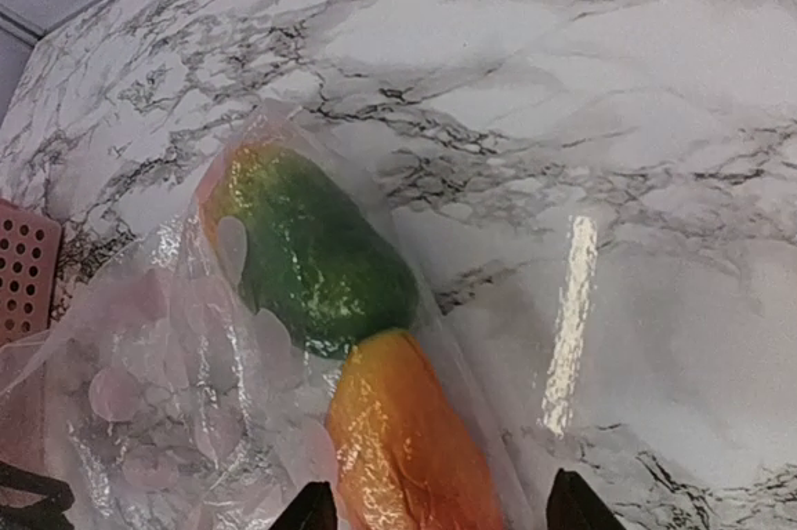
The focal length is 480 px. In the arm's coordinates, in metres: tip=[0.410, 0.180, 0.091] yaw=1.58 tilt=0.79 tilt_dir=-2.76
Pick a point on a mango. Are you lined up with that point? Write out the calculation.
Mango: at (416, 486)
Going straight down, the gripper lands at: (492, 463)
Offset right in the picture ≈ -0.017 m
Offset up in the picture ≈ -0.004 m
Picture right, in the arm's axes = (cos(yaw), sin(yaw)) = (cos(1.58), sin(1.58)) = (-0.009, 1.000)
Picture up, in the arm's axes = (-sin(yaw), cos(yaw)) = (-1.000, -0.009)
Move = offset right × picture right + offset up × picture up = -0.017 × (-0.009, 1.000) + (-0.004) × (-1.000, -0.009) = (0.004, -0.017) m
New position = tip + move = (0.410, 0.180) + (0.004, -0.017) = (0.414, 0.163) m
Distance to move = √(0.004² + (-0.017)²) = 0.017 m
Lined up (within 0.02 m)? 0.017 < 0.02, so yes
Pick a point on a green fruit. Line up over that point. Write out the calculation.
Green fruit: at (321, 268)
Going straight down, the gripper lands at: (492, 463)
Offset right in the picture ≈ -0.047 m
Offset up in the picture ≈ 0.061 m
Picture right, in the arm's axes = (cos(yaw), sin(yaw)) = (cos(1.58), sin(1.58)) = (-0.009, 1.000)
Picture up, in the arm's axes = (-sin(yaw), cos(yaw)) = (-1.000, -0.009)
Move = offset right × picture right + offset up × picture up = -0.047 × (-0.009, 1.000) + 0.061 × (-1.000, -0.009) = (-0.061, -0.048) m
New position = tip + move = (0.410, 0.180) + (-0.061, -0.048) = (0.349, 0.132) m
Distance to move = √((-0.061)² + (-0.048)²) = 0.078 m
Lined up before moving (within 0.02 m)? 0.078 ≥ 0.02, so no
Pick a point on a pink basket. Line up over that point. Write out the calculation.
Pink basket: at (29, 236)
Going straight down, the gripper lands at: (492, 463)
Offset right in the picture ≈ -0.355 m
Offset up in the picture ≈ 0.118 m
Picture right, in the arm's axes = (cos(yaw), sin(yaw)) = (cos(1.58), sin(1.58)) = (-0.009, 1.000)
Picture up, in the arm's axes = (-sin(yaw), cos(yaw)) = (-1.000, -0.009)
Move = offset right × picture right + offset up × picture up = -0.355 × (-0.009, 1.000) + 0.118 × (-1.000, -0.009) = (-0.115, -0.356) m
New position = tip + move = (0.410, 0.180) + (-0.115, -0.356) = (0.295, -0.176) m
Distance to move = √((-0.115)² + (-0.356)²) = 0.374 m
Lined up before moving (within 0.02 m)? 0.374 ≥ 0.02, so no
